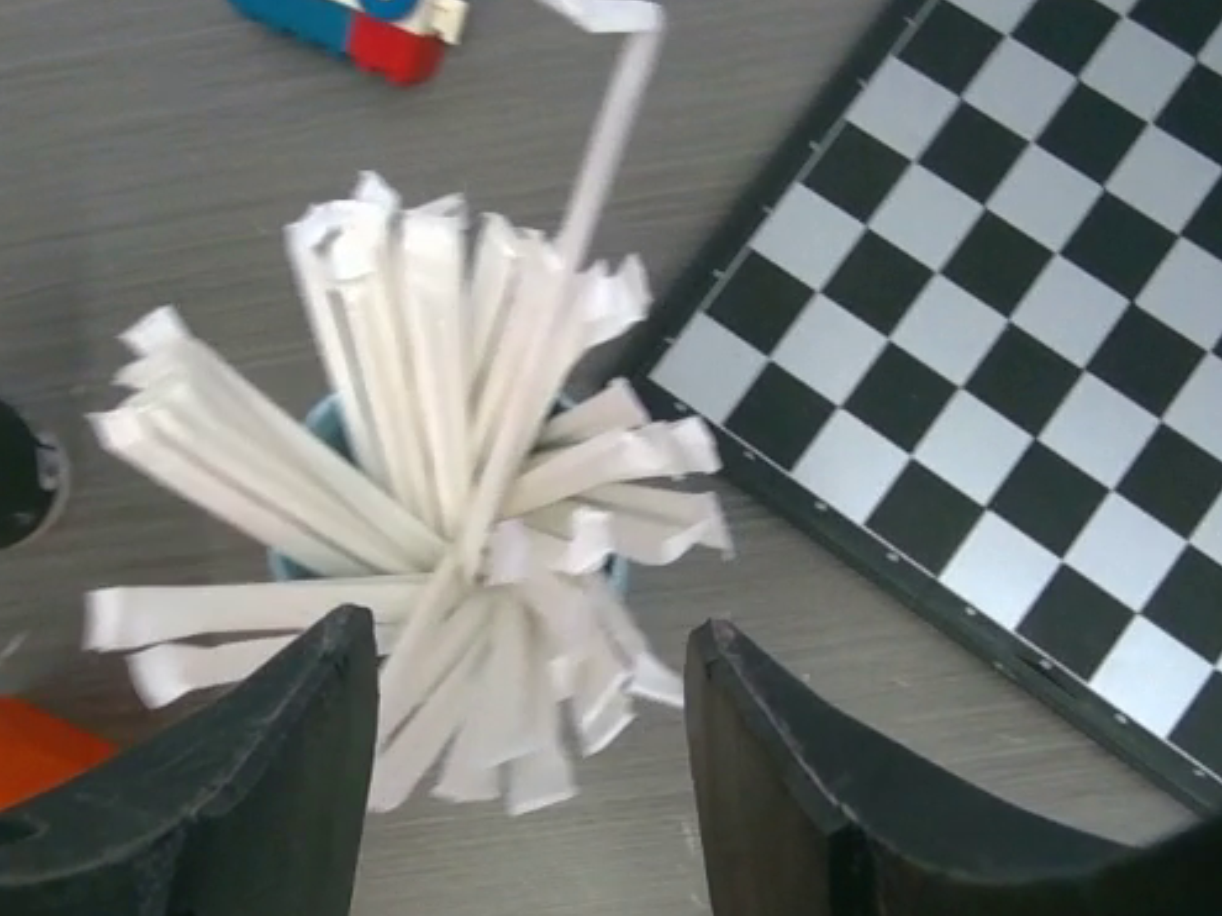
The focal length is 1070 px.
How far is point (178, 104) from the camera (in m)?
0.508
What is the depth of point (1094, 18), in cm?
45.9
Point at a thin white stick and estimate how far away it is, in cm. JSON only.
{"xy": [137, 618], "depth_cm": 25.5}
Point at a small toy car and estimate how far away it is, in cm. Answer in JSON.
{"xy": [369, 3], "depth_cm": 45.0}
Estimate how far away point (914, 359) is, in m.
0.445
